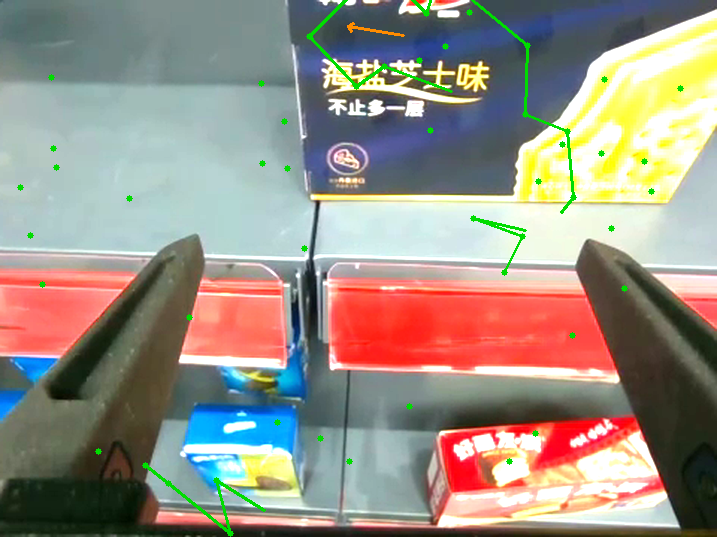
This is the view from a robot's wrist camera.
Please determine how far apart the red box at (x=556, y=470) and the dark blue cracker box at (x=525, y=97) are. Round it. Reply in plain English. roughly 15 inches
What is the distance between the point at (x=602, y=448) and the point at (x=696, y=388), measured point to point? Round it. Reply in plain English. Estimated: 17 inches.
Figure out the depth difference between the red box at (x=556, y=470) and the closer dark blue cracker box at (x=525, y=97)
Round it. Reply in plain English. Around 10 inches deeper.
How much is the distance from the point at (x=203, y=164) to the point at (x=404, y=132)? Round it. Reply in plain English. Around 4 inches.
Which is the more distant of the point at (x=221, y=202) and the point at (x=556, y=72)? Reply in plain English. Probably the point at (x=221, y=202).
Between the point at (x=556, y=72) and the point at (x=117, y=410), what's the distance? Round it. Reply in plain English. Straight line: 7 inches.
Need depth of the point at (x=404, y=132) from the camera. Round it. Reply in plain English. Looks like 8 inches.
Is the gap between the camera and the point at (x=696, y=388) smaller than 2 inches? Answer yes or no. No.
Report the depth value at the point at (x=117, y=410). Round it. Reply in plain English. About 3 inches.
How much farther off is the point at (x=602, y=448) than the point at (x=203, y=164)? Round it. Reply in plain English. The point at (x=602, y=448) is 8 inches farther back.
